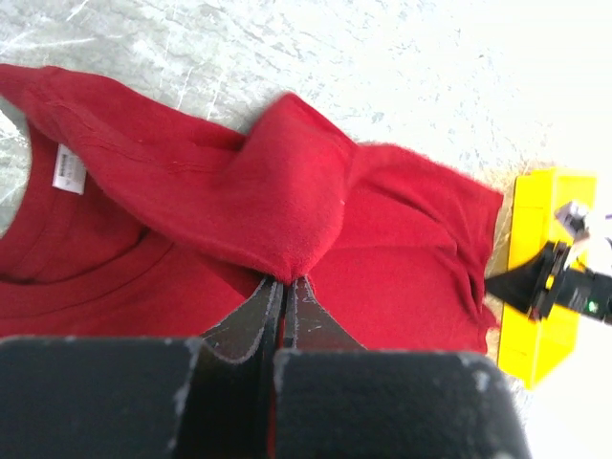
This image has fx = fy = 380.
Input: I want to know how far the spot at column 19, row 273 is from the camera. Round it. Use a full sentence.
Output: From where the picture was taken, the spot at column 19, row 273 is about 21 cm away.
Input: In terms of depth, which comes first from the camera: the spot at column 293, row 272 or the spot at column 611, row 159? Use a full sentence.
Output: Checking the spot at column 293, row 272 against the spot at column 611, row 159, the one with less depth is the spot at column 293, row 272.
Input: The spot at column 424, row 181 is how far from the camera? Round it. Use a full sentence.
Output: The spot at column 424, row 181 has a depth from the camera of 43 cm.
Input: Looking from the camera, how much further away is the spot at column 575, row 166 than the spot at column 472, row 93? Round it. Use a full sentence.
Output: Along the depth axis, the spot at column 575, row 166 lies beyond the spot at column 472, row 93 by 31 cm.
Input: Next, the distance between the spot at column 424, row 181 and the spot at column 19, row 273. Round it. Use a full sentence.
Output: In the real scene, the spot at column 424, row 181 and the spot at column 19, row 273 are separated by 38 cm, point to point.
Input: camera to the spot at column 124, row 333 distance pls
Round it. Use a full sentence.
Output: From the lens, the spot at column 124, row 333 is about 24 cm away.
